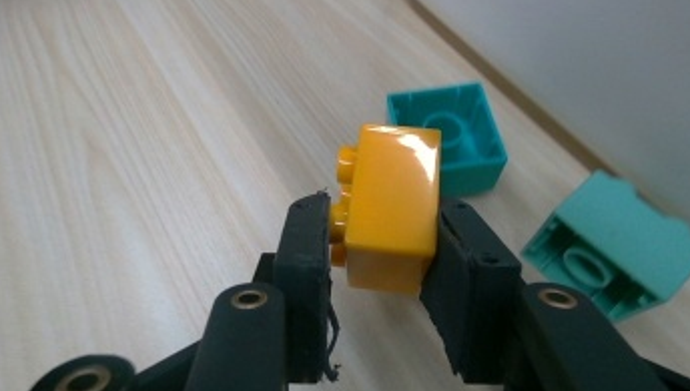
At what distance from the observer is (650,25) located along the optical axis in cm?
10.3

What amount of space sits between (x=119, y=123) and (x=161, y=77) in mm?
28

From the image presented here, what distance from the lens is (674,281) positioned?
102mm

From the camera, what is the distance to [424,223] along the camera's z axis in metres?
0.090

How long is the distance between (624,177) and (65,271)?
186 millimetres

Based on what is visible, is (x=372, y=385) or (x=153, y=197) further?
(x=153, y=197)

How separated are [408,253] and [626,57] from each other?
80mm

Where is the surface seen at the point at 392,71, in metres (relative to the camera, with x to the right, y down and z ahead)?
(0.019, -0.051, 0.180)

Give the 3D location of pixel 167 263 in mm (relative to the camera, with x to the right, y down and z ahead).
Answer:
(-60, 23, 146)

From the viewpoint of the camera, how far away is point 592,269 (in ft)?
0.396

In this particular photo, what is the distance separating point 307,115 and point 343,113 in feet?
0.047

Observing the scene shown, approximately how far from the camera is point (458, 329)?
0.079 meters

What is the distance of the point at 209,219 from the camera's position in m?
0.153

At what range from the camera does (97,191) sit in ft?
0.530

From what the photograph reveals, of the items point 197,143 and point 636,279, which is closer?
point 636,279

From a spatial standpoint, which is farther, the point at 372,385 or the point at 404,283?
the point at 372,385

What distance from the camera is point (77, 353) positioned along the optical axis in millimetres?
133

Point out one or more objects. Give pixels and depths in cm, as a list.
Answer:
- orange brick (392, 205): 9.2 cm
